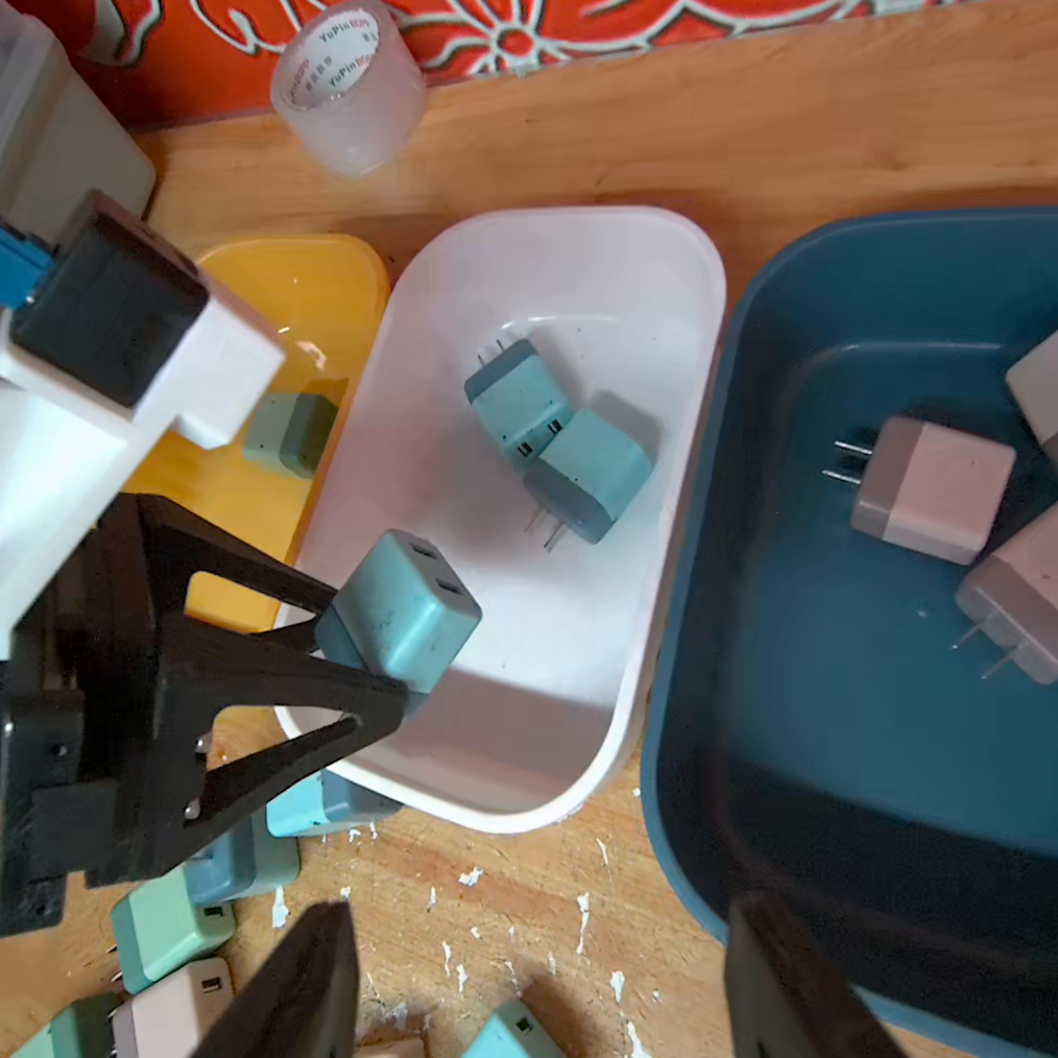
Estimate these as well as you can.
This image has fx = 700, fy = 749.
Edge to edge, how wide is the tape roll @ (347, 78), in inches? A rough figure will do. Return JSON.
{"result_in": 4}
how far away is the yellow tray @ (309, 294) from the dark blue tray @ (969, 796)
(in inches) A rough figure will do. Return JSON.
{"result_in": 16}
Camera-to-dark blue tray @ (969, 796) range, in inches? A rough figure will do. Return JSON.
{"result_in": 10}
